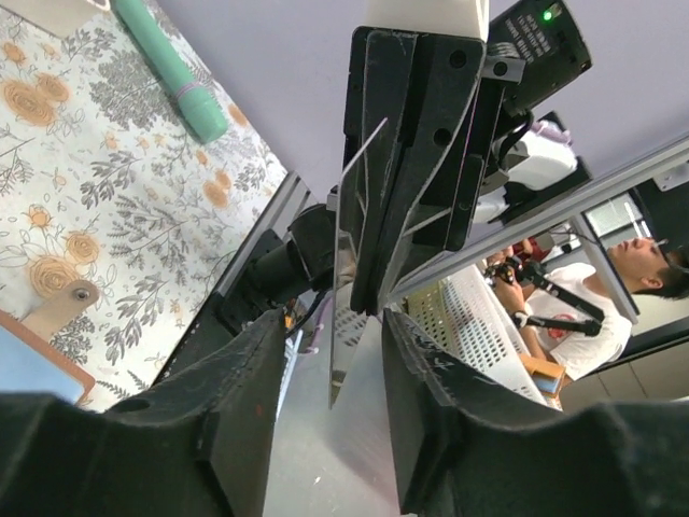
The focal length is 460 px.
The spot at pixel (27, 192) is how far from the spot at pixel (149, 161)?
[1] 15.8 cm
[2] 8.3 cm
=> [1]
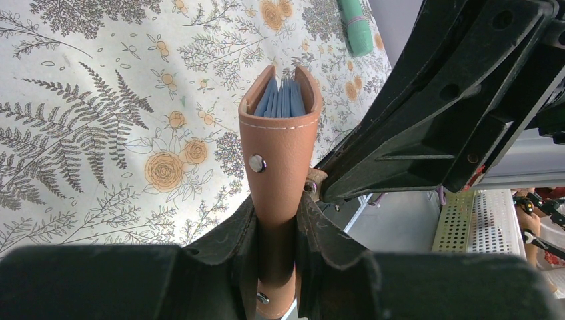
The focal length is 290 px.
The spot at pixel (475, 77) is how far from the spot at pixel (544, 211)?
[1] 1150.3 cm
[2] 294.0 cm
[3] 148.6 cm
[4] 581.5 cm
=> [3]
